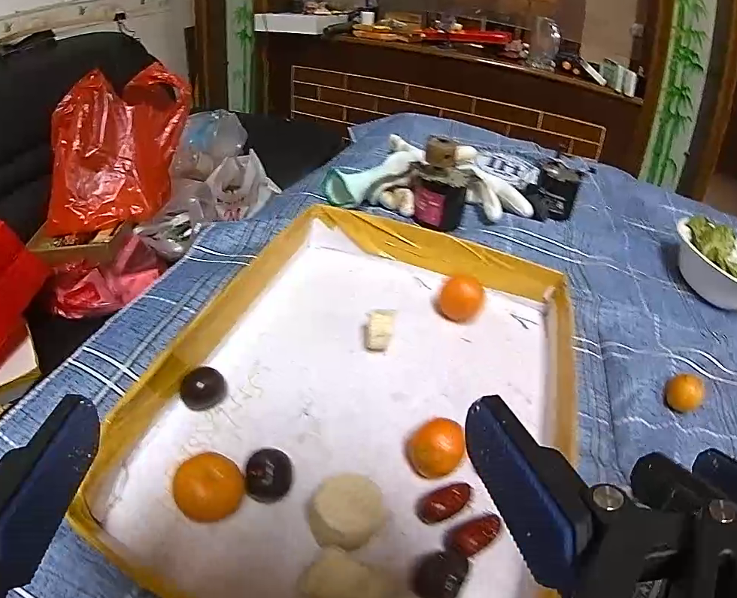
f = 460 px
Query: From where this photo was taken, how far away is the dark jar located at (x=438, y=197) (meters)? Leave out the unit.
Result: 0.458
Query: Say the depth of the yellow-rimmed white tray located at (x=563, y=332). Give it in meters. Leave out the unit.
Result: 0.324
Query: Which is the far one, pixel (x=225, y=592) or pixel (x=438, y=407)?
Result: pixel (x=438, y=407)
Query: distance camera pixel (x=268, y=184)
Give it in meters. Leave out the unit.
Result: 1.068
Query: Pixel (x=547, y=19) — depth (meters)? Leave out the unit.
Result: 1.049
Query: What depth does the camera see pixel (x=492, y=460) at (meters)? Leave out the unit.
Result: 0.099
